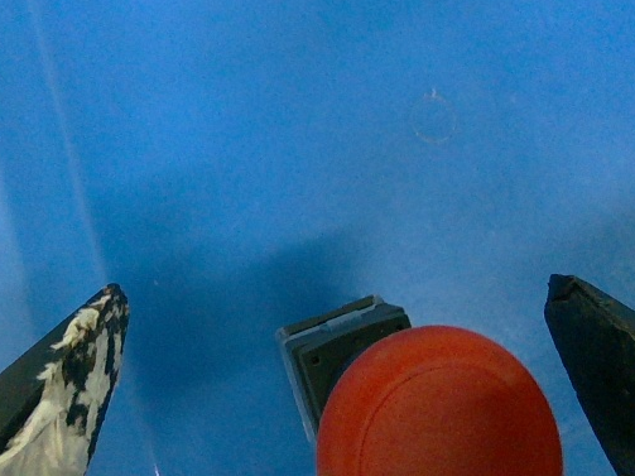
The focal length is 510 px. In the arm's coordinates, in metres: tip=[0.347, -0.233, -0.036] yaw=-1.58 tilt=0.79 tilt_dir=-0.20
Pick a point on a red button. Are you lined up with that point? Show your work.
Red button: at (438, 402)
Where the gripper would land if lowered vertically: (303, 306)
Gap right in the image ~ 0.007 m
Gap up in the image ~ -0.015 m
Image right, in the arm's axes = (cos(yaw), sin(yaw)) = (cos(-1.58), sin(-1.58)) = (-0.009, -1.000)
Image up, in the arm's axes = (-sin(yaw), cos(yaw)) = (1.000, -0.009)
Move = gap right * image right + gap up * image up = 0.007 * (-0.009, -1.000) + (-0.015) * (1.000, -0.009) = (-0.015, -0.007) m
Target = tip + move = (0.347, -0.233) + (-0.015, -0.007) = (0.332, -0.240) m
Distance to move = sqrt((-0.015)**2 + (-0.007)**2) = 0.017 m
Lined up (within 0.02 m)? 0.017 < 0.02, so yes
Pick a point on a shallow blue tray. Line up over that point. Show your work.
Shallow blue tray: at (200, 123)
Where the gripper would land if lowered vertically: (303, 306)
Gap right in the image ~ -0.029 m
Gap up in the image ~ 0.054 m
Image right, in the arm's axes = (cos(yaw), sin(yaw)) = (cos(-1.58), sin(-1.58)) = (-0.009, -1.000)
Image up, in the arm's axes = (-sin(yaw), cos(yaw)) = (1.000, -0.009)
Move = gap right * image right + gap up * image up = -0.029 * (-0.009, -1.000) + 0.054 * (1.000, -0.009) = (0.054, 0.029) m
Target = tip + move = (0.347, -0.233) + (0.054, 0.029) = (0.401, -0.204) m
Distance to move = sqrt(0.054**2 + 0.029**2) = 0.061 m
Lined up before the move (within 0.02 m)? 0.061 >= 0.02, so no
